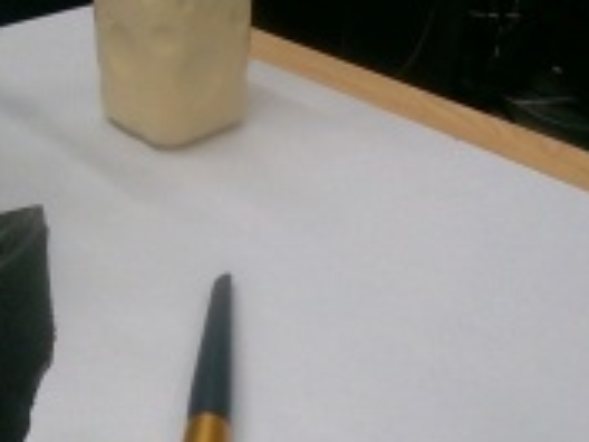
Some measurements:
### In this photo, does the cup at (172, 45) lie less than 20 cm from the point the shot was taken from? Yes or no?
No

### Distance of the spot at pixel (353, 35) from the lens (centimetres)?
150.3 cm

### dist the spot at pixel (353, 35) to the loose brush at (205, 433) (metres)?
1.328 m

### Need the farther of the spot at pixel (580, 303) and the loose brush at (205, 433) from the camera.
The spot at pixel (580, 303)

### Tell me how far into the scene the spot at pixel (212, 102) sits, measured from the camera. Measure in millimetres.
472 mm

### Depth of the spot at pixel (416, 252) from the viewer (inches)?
15.7 in

